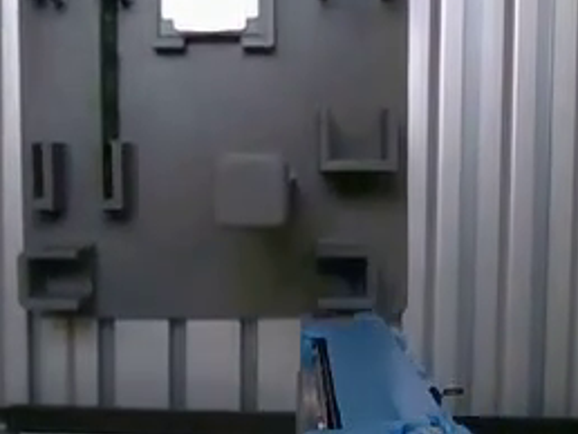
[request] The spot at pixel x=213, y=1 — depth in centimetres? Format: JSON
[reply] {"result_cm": 46.2}
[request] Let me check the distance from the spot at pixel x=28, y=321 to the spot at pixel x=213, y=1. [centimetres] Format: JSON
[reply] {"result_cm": 19.8}
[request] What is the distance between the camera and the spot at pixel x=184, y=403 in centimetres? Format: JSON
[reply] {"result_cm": 48.2}
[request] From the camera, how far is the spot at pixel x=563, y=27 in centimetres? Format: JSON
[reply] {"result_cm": 48.1}
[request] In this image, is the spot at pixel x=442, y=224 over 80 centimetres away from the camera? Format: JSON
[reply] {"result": false}
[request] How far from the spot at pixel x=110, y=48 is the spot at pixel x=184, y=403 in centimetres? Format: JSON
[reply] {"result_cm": 19.4}
